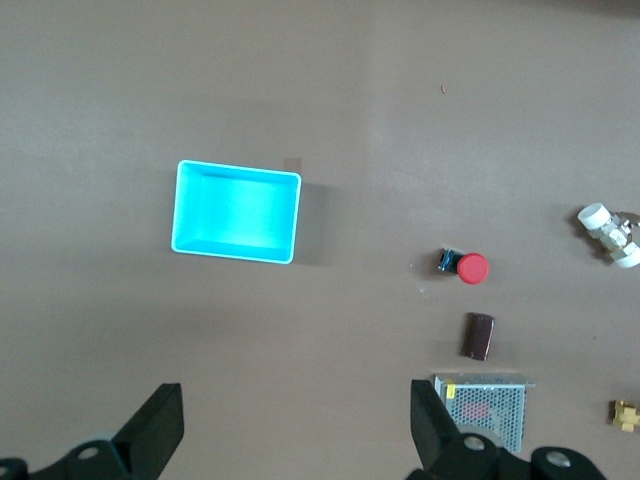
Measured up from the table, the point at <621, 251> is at 2.9 centimeters.
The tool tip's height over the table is 37.3 centimeters.
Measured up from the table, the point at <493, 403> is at 2.1 centimeters.
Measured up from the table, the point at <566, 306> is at 0.0 centimeters.
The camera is 53.0 centimeters above the table.
